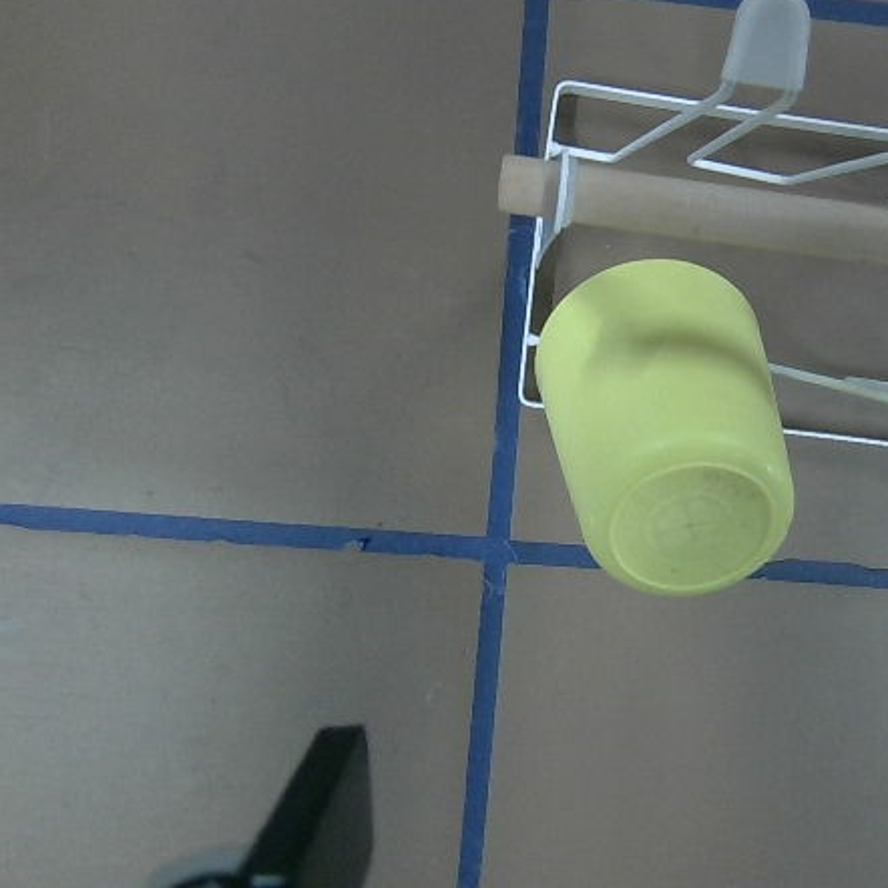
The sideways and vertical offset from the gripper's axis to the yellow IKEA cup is 1 centimetre to the right and 5 centimetres up.
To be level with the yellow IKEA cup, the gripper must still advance 9 centimetres.
